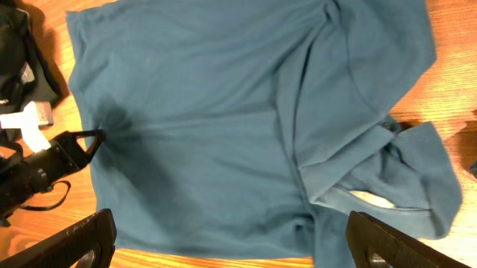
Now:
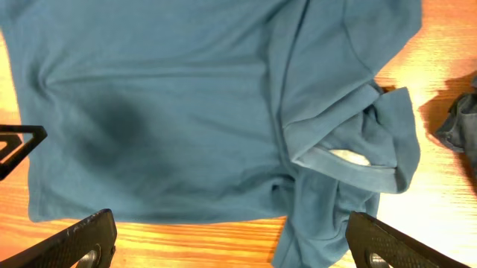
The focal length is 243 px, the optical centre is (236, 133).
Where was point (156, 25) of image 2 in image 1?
[182, 85]
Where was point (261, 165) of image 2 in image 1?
[282, 205]
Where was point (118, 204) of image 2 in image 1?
[162, 238]
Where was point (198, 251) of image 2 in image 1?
out of view
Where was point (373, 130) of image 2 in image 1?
[394, 170]
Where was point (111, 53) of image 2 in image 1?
[149, 111]
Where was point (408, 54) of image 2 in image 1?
[425, 88]
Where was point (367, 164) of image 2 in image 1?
[391, 206]
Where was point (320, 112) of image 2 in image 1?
[331, 154]
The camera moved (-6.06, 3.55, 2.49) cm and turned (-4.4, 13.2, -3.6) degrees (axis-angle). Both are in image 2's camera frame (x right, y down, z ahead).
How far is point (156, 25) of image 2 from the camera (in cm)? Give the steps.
Same point in image 1: (182, 85)
Lens distortion: small
Without the rotation = (182, 85) rotated by (4.4, -13.2, 3.6) degrees = (121, 55)
Disparity in x = 121 − 156 = -35 px
Pixels from centre = 121 − 236 = -115 px
Depth = (focal length × move right − pixels from centre × move ahead) ÷ disparity = (243 × (-6.06) − (-115) × 2.49) ÷ (-35) = (-1472.58 − (-286.35)) ÷ (-35) = -1186.23 ÷ (-35) = 33.9 cm
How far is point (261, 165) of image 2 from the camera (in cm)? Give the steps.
Same point in image 1: (282, 205)
Lens distortion: small
Without the rotation = (282, 205) rotated by (4.4, -13.2, 3.6) degrees = (221, 185)
Disparity in x = 221 − 261 = -40 px
Pixels from centre = 221 − 236 = -15 px
Depth = (focal length × move right − pixels from centre × move ahead) ÷ disparity = (243 × (-6.06) − (-15) × 2.49) ÷ (-40) = (-1472.58 − (-37.35)) ÷ (-40) = -1435.23 ÷ (-40) = 35.9 cm
